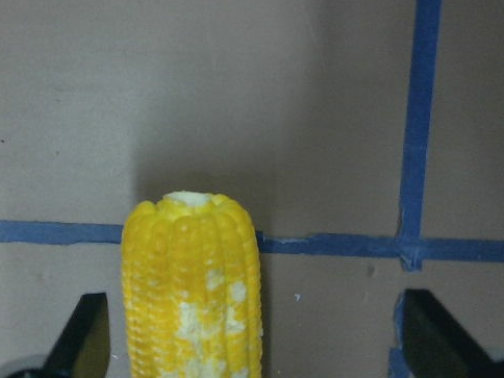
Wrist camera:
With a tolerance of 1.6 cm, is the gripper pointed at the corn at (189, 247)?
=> no
